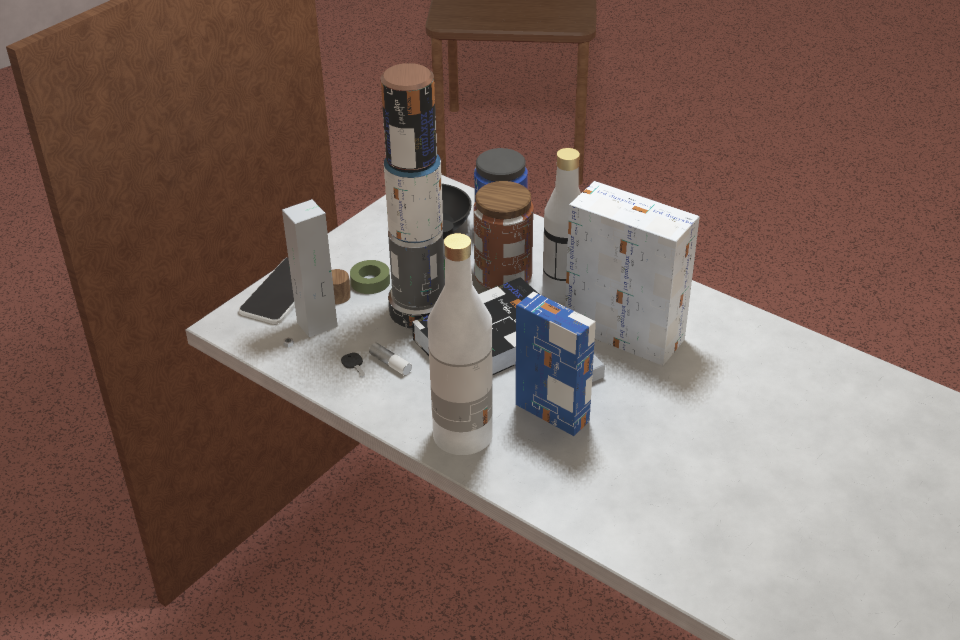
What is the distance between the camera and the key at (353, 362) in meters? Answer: 1.70 metres
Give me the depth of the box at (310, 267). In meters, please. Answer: 1.68 metres
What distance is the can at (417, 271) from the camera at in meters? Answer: 1.69 metres
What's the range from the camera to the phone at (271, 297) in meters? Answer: 1.80 metres
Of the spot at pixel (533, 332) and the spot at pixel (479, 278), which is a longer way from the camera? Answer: the spot at pixel (479, 278)
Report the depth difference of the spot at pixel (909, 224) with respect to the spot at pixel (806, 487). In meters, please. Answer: 1.79 metres
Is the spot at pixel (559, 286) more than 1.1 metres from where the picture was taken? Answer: yes
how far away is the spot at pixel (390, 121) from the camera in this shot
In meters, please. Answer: 1.56 metres
